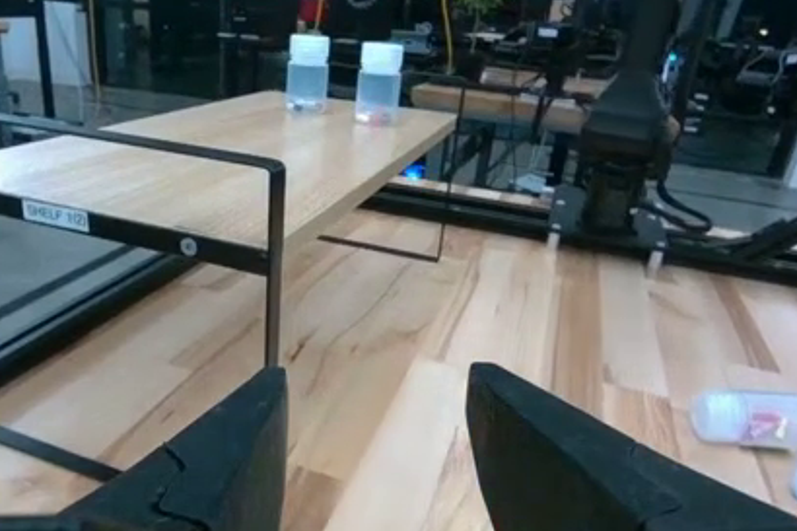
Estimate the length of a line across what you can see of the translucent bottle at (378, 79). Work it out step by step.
Actual size ≈ 6.0 cm
Opposite edges: (375, 122), (382, 43)
Size in pixels = √((382 - 375)² + (122 - 43)²) = 79 px
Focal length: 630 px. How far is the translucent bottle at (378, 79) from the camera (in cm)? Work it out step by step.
Depth = focal length · actual size / size in pixels = 630 · 6.0 / 79 = 47.8 cm
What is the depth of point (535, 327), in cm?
52.3
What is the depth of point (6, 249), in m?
2.539
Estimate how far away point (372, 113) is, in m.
0.500
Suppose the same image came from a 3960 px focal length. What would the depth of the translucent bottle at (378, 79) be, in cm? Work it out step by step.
Depth = focal length · actual size / size in pixels = 3960 · 6.0 / 79 = 300.8 cm
